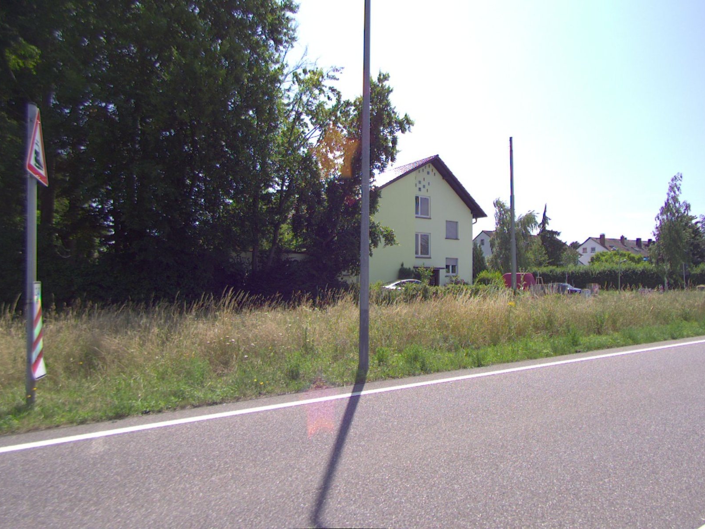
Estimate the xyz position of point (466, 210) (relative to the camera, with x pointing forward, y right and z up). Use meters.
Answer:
(34.46, 9.01, 4.11)

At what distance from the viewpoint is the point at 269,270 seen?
1947 cm

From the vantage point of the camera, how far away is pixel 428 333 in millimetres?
8750

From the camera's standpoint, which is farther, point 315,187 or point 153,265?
point 315,187

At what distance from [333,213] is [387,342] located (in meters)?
13.6

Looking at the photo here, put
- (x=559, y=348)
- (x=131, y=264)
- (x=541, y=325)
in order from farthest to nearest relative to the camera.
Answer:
(x=131, y=264) → (x=541, y=325) → (x=559, y=348)

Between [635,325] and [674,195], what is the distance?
41.5 metres

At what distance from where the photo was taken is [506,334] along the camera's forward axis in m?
10.00

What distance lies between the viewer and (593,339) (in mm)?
9339

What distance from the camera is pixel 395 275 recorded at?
95.6 ft

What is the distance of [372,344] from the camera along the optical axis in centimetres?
720

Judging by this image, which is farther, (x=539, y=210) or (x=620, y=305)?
(x=539, y=210)

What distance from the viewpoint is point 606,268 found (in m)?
53.5

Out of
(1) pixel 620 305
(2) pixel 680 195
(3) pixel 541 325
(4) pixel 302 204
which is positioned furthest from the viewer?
(2) pixel 680 195

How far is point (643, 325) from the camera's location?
11.0m

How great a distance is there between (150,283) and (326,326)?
11433mm

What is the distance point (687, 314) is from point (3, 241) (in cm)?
2203

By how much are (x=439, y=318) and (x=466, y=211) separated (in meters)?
26.5

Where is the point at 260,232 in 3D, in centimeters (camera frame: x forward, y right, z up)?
(1723, -366, 123)

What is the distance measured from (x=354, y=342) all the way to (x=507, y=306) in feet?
19.1

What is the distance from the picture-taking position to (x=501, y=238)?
58.1 m

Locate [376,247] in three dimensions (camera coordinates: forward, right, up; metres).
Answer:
(28.49, 1.58, 1.05)

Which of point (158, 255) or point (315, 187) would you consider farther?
point (315, 187)
